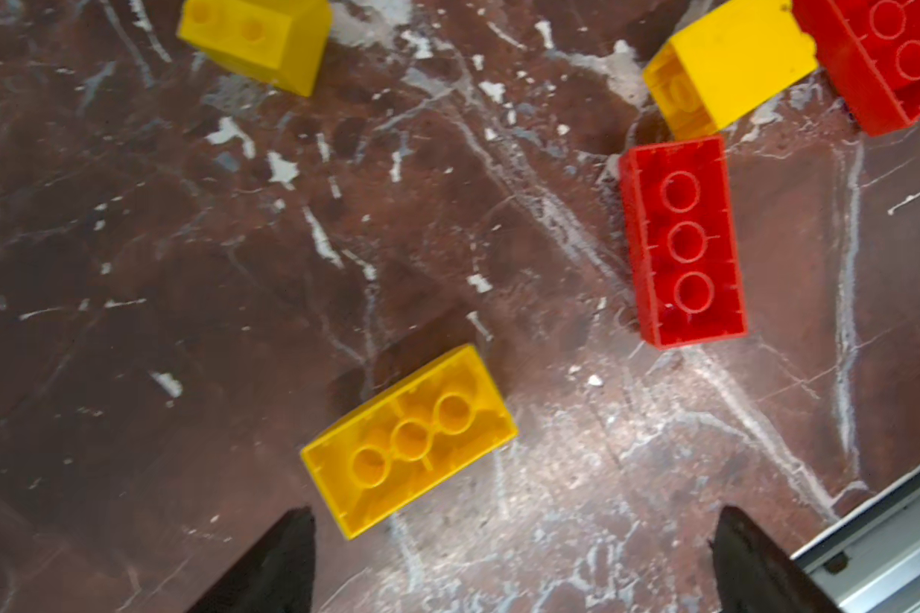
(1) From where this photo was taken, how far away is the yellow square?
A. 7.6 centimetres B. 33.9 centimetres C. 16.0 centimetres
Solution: C. 16.0 centimetres
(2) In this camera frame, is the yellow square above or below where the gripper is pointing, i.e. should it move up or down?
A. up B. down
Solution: A. up
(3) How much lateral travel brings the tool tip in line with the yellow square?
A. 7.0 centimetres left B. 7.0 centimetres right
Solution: B. 7.0 centimetres right
